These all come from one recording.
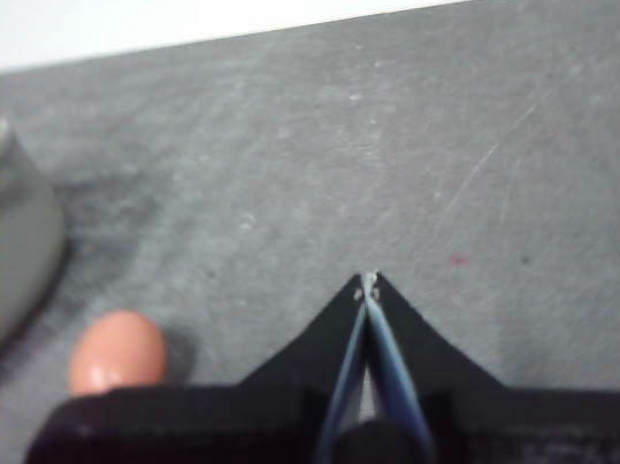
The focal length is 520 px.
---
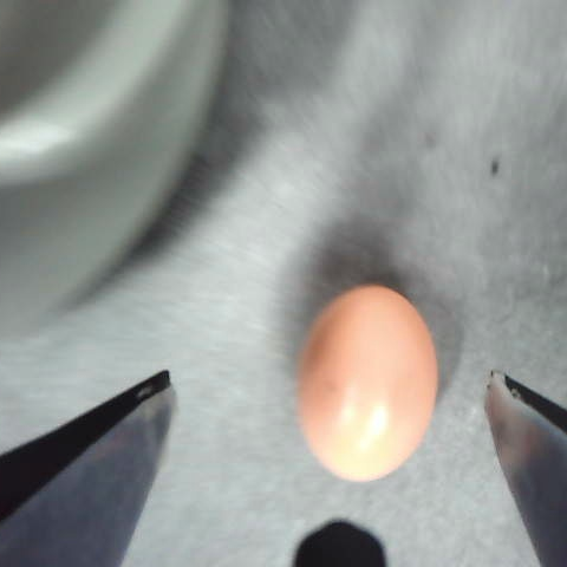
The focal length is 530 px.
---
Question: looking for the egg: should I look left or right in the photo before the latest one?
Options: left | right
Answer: left

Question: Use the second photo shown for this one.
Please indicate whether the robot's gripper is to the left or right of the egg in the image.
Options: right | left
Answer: left

